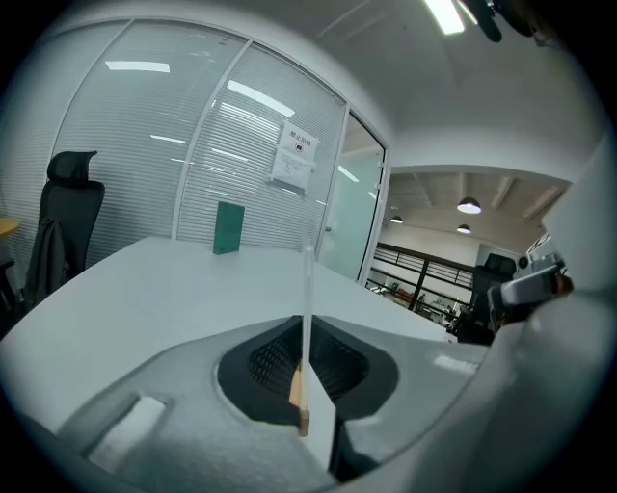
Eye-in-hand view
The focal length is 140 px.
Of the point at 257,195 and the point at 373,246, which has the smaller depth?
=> point at 257,195
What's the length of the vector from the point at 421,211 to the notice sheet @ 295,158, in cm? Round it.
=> 531
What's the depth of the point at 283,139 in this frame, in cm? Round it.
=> 93
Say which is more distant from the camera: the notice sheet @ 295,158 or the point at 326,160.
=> point at 326,160
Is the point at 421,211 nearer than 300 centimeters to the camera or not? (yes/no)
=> No
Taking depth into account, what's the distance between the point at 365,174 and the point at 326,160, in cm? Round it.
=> 78
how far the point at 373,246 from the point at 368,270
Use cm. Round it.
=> 35
